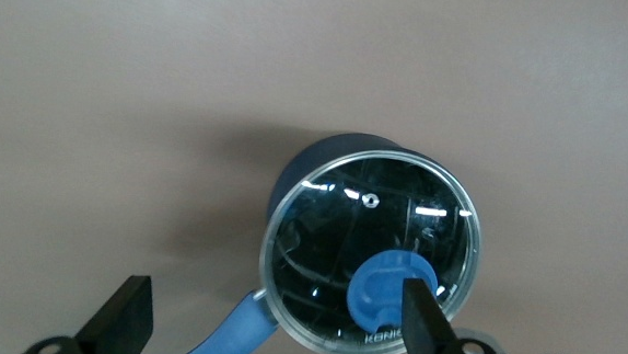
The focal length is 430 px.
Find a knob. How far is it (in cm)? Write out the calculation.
Position in the image: (383, 285)
Edge pixels: (351, 317), (425, 261)
Apparent span = √((425 - 351)² + (317 - 261)²) = 93 px
True span ≈ 6.1 cm
Distance from the camera = focal length · true span / apparent span = 430 · 6.1 / 93 = 28.2 cm
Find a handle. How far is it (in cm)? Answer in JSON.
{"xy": [220, 351], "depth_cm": 32.0}
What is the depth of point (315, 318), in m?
0.324
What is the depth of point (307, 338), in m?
0.324
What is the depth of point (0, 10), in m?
0.337
